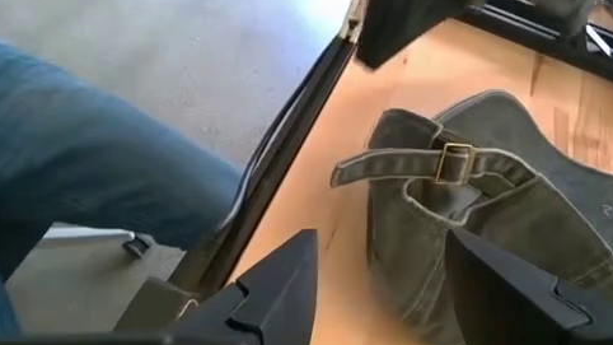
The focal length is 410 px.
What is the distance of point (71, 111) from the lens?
52.7cm

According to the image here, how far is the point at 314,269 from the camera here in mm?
95

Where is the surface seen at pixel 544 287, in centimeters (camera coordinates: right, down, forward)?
(4.2, 2.0, 6.8)

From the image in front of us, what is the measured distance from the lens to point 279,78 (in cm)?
152.6

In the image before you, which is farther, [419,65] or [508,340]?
[419,65]

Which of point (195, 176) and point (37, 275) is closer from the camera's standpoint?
point (195, 176)

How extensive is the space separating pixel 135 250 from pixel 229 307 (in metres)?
1.085

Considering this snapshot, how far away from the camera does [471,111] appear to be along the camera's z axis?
0.304 m

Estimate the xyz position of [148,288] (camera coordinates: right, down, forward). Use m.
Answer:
(-0.076, 0.056, 0.209)

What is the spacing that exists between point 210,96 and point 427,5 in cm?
129.1

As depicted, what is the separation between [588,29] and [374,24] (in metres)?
0.354

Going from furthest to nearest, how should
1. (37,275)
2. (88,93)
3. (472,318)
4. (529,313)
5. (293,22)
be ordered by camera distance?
(293,22) > (37,275) > (88,93) > (472,318) > (529,313)

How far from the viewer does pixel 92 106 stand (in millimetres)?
537

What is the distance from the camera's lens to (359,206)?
1.010ft

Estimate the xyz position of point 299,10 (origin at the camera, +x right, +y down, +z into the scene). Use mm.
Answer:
(-26, -688, 1766)

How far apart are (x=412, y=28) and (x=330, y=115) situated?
13.5 cm

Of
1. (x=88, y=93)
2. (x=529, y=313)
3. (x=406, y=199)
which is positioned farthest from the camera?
(x=88, y=93)

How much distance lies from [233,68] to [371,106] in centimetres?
125.1

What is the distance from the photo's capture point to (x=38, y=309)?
987 millimetres

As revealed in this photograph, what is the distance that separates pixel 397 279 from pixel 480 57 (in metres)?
0.294

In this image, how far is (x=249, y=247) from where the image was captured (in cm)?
28.2

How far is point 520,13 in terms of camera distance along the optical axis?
1.518 ft

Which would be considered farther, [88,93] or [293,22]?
[293,22]
